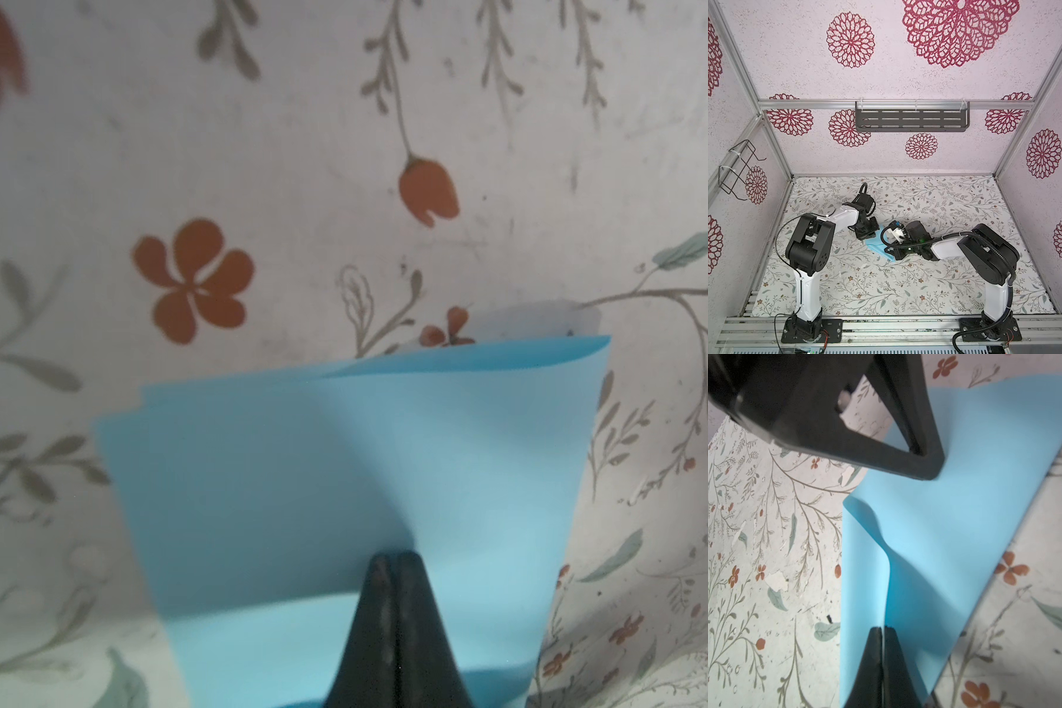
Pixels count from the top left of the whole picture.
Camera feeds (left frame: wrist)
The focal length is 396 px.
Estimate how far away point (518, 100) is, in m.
0.066
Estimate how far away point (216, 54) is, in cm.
5.1
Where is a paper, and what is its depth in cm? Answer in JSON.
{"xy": [356, 459], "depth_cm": 8.0}
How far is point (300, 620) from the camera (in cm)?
9.0
